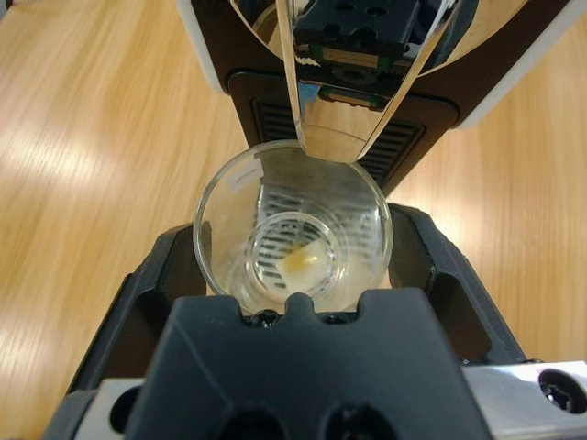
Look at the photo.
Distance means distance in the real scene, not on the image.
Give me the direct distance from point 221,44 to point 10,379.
That's roughly 26.1 cm.
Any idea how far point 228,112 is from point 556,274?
Around 29.0 cm.
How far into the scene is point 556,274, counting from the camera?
Approximately 20.2 cm.
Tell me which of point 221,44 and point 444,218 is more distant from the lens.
Looks like point 444,218.
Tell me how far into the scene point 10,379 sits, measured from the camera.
18.3 cm, roughly.
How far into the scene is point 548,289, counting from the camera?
Roughly 19.9 cm from the viewpoint.
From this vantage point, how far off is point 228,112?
Looks like 23.4 cm.
